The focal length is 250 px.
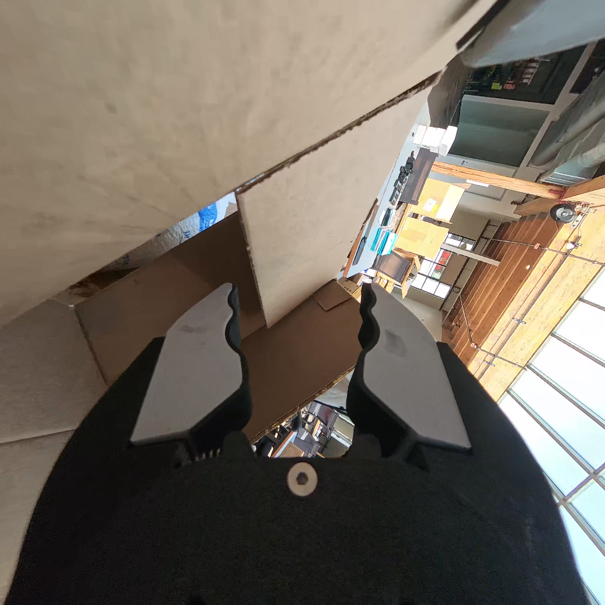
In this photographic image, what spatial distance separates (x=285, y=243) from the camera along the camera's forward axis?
0.121 meters

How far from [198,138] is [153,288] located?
0.245 meters

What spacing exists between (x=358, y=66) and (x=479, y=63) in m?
0.027

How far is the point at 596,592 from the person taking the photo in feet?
12.078

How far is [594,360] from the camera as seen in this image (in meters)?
4.622

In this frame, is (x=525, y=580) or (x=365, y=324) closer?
(x=525, y=580)

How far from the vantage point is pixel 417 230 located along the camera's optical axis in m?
3.742

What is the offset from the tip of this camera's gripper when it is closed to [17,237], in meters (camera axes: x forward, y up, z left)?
(-0.085, 0.006, 0.066)

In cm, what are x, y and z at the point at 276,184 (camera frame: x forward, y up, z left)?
(8.7, 4.1, 0.9)

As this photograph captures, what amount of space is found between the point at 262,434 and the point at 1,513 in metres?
0.137

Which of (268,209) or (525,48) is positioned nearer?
(525,48)

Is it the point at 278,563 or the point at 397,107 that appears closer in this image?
the point at 278,563

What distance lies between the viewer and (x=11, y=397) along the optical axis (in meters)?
0.183

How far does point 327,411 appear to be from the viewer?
15.452 ft

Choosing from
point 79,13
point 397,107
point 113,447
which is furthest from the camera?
point 397,107

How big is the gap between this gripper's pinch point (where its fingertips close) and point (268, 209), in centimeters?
5.7

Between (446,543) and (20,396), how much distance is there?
278 millimetres

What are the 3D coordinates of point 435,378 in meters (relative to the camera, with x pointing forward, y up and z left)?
(0.076, -0.023, -0.040)

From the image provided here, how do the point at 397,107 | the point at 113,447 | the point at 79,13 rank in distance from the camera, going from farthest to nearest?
the point at 397,107 → the point at 113,447 → the point at 79,13

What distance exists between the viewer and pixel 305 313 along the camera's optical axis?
22.5 cm

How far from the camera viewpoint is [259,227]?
100 millimetres

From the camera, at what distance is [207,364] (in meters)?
0.079

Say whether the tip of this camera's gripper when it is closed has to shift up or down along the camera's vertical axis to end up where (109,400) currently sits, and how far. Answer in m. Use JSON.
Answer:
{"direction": "down", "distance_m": 0.035}

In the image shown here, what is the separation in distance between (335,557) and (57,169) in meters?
0.086

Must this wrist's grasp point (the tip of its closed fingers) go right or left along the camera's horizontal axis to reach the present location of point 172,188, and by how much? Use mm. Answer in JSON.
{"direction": "left", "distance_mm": 35}

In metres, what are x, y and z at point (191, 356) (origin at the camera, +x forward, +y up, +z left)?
(0.081, -0.017, 0.035)

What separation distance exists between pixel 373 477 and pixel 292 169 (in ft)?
0.292
